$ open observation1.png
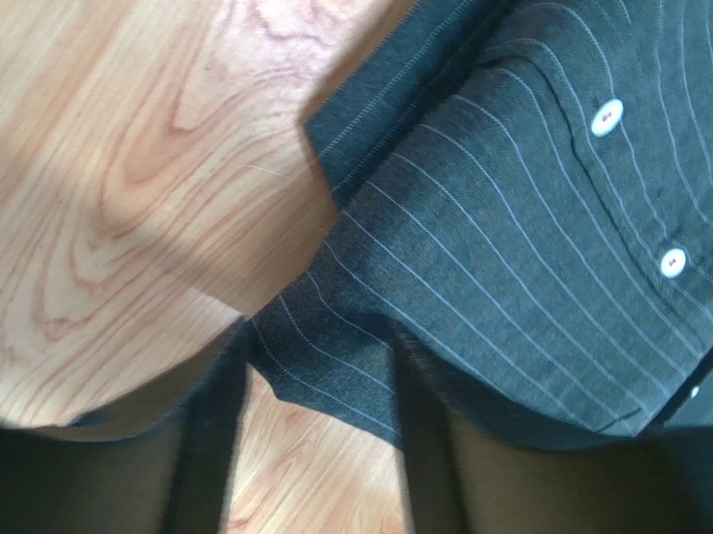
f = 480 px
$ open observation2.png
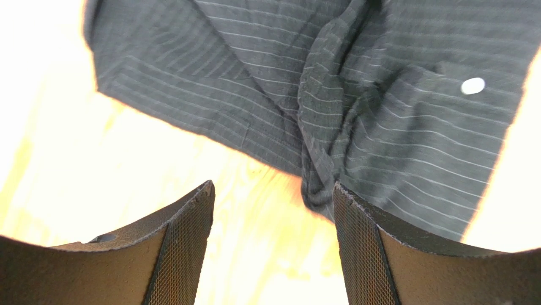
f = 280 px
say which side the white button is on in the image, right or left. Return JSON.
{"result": "right"}
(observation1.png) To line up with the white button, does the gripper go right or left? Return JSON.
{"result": "right"}
